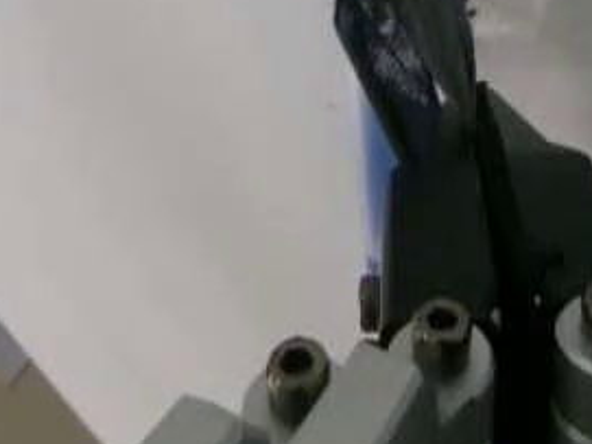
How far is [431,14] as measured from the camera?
0.431 ft

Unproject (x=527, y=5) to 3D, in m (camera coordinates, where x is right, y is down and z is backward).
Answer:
(0.069, -0.048, -0.199)

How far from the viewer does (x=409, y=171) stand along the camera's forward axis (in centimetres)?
12.5

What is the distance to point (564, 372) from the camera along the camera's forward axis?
0.091 metres

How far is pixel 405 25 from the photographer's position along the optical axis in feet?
0.433

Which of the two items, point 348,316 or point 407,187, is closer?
point 407,187

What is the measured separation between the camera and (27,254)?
714 millimetres

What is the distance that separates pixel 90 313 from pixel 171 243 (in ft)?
0.725

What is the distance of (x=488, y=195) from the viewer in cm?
12.0

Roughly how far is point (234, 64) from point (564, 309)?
0.849 ft

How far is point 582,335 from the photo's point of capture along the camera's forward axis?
9.1 centimetres

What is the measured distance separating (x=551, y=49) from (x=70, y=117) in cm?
37.3

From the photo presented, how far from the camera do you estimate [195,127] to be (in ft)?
1.288

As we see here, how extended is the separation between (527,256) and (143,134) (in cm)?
36.2

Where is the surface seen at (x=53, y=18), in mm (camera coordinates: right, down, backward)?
(-145, -93, -441)

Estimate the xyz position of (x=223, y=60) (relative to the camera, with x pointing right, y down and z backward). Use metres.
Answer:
(-0.033, -0.059, -0.342)

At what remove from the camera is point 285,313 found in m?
0.425

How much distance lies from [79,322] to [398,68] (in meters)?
0.627

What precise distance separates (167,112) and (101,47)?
5.3 centimetres
